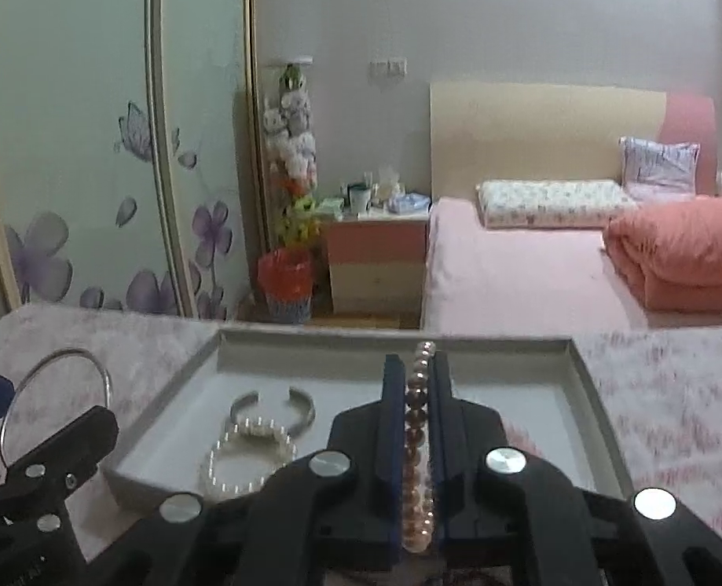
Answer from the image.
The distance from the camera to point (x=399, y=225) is 203.5 cm.
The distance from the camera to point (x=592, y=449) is 29.6 cm.
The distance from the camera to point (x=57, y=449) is 12.9 cm.
